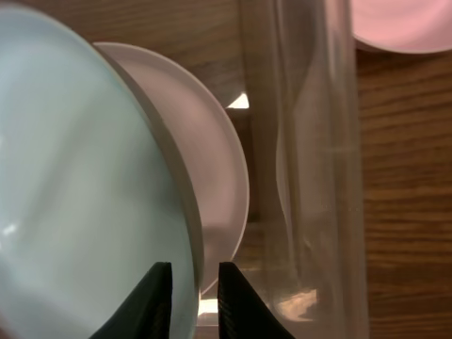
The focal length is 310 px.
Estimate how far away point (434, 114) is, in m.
0.194
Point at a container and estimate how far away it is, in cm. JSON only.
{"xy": [264, 48], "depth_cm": 20.4}
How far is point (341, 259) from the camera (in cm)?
21.4
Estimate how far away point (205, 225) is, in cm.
20.8
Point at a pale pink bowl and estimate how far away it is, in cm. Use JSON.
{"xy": [402, 26], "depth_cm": 19.0}
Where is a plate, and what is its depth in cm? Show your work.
Position in the image: (188, 107)
Edge pixels: (148, 49), (236, 250)
Span in pixels = sqrt((236 - 148)**2 + (250 - 49)**2) = 219 px
Physical span ~ 13.8 cm
Distance = focal length * physical span / span in pixels = 310 * 13.8 / 219 = 19.5 cm
